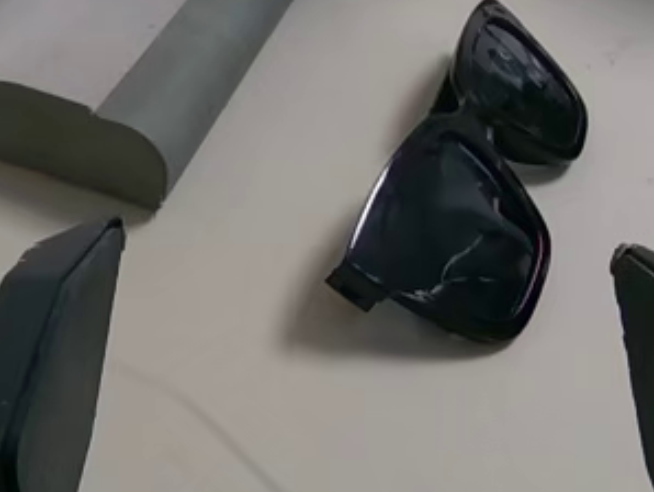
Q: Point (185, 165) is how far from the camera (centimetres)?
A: 24.3 centimetres.
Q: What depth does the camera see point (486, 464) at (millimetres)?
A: 201 millimetres.
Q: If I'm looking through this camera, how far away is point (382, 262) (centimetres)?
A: 21.6 centimetres.
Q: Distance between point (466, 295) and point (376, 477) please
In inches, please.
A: 2.1 inches.
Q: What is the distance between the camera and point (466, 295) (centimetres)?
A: 22.3 centimetres.
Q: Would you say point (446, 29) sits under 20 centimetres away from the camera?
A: No.
